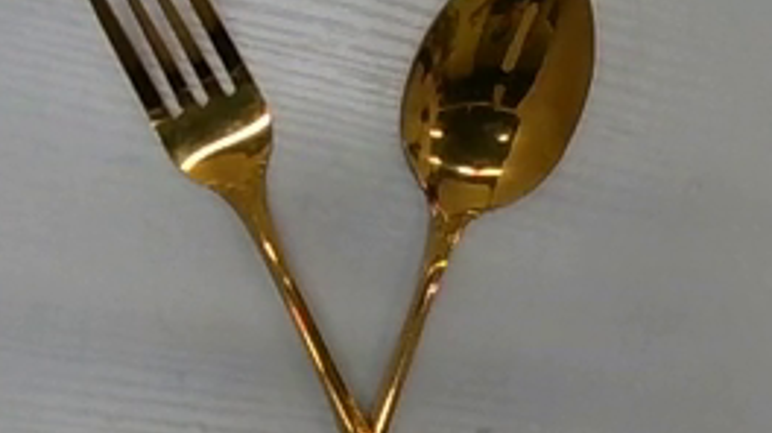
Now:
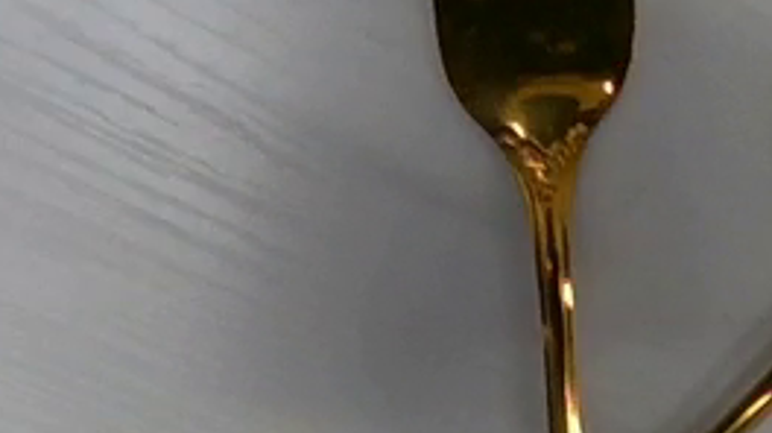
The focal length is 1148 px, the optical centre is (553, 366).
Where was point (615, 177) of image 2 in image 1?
[289, 191]
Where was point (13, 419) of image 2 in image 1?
out of view
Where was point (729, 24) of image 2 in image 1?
[315, 89]
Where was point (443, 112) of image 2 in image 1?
[181, 187]
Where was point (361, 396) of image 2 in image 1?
[193, 374]
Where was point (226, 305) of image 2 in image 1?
[97, 342]
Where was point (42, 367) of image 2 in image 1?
out of view
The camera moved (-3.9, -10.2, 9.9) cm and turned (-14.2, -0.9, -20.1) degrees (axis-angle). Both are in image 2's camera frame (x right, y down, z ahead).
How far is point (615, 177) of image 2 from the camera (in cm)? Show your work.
Match in image 1: (289, 191)
Lens distortion: small
Corrected for the turn = (289, 191) rotated by (14.2, 0.9, 20.1) degrees = (421, -198)
Parallax in y = -198 - 177 = -375 px
Pixels from centre = -198 - 366 = -564 px
Depth = (focal length * move down - pixels from centre * move ahead) / parallax = (1148 * (-10.2) - (-564) * 9.9) / (-375) = (-11709.6 - (-5583.6)) / (-375) = -6126 / (-375) = 16.3 cm
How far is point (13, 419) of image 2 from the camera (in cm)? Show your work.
Match in image 1: out of view, so can't triangulate
Depth ≈ 17.6 cm
